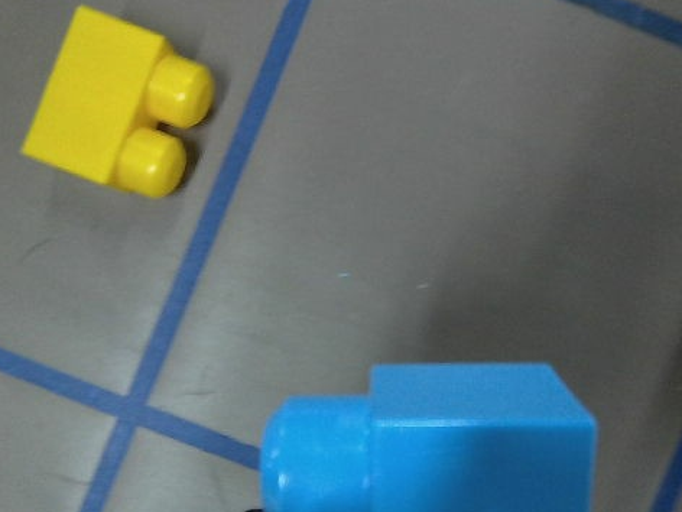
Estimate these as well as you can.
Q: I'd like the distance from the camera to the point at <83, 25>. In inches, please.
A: 11.1 in
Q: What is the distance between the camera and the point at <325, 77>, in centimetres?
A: 30.2 cm
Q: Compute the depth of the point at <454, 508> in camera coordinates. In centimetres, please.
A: 11.0 cm
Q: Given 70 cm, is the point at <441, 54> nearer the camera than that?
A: Yes
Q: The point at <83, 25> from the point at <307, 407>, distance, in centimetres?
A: 22.3 cm
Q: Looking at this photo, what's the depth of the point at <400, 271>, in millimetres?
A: 298 mm
